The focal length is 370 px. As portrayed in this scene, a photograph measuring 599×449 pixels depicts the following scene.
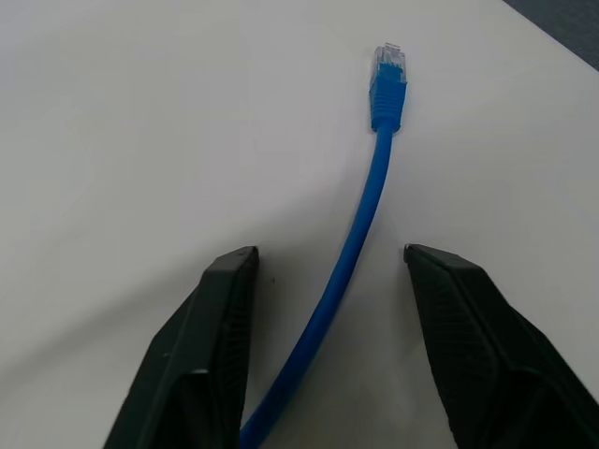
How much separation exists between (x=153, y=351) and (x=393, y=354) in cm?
5.8

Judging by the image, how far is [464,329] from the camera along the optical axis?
68mm

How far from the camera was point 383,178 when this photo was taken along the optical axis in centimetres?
10.4

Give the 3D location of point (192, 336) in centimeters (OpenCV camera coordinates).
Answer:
(-1.7, 1.9, 6.3)

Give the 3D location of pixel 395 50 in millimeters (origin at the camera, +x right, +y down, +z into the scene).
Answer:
(35, -61, 127)

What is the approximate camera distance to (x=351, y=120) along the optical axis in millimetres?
121

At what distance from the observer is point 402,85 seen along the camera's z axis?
0.377 feet

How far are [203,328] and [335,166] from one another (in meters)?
0.067

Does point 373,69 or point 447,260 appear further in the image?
point 373,69

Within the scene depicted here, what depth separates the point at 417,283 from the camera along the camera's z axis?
0.086 m

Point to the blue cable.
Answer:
(360, 224)

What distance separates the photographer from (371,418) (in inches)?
3.39

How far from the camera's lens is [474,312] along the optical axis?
2.60 inches

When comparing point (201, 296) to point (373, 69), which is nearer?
point (201, 296)

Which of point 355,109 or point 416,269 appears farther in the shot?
point 355,109

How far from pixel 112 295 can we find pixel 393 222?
8.1 cm

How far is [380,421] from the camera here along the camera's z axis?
8.6 centimetres

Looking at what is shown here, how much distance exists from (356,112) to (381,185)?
32 mm
